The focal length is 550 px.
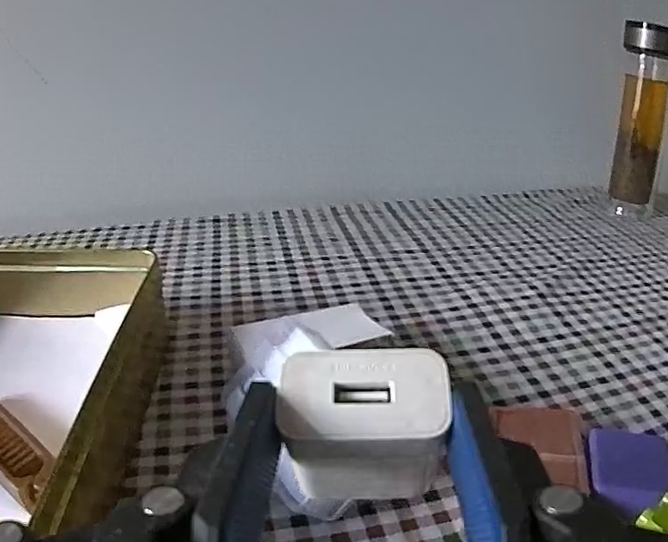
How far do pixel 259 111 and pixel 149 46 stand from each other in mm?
117

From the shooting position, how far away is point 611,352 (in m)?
0.299

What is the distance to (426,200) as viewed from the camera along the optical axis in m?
0.547

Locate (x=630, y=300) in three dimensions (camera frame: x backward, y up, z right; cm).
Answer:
(-35.8, -2.3, 21.7)

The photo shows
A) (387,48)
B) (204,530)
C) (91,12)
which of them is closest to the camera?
(204,530)

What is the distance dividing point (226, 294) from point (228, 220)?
0.463 feet

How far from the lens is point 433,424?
0.106m

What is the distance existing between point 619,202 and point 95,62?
546 millimetres

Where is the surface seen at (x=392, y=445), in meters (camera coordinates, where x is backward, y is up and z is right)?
(-0.107, -0.036, 0.012)

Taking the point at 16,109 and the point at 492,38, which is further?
the point at 492,38

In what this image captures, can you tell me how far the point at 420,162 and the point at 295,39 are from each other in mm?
176

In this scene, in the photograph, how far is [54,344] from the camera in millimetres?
286

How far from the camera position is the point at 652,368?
282mm

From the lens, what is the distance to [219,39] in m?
0.441

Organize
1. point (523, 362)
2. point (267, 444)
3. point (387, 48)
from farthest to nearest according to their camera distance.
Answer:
point (387, 48), point (523, 362), point (267, 444)

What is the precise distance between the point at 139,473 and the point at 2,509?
6.3cm

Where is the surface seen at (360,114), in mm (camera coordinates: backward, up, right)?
(-502, 149, 24)

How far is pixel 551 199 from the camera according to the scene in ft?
1.872

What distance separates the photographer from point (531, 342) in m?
0.312

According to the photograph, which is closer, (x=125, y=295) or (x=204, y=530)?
(x=204, y=530)

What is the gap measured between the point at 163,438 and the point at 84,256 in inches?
4.84

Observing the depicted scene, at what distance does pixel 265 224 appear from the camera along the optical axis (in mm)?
477

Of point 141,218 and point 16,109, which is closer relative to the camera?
point 16,109
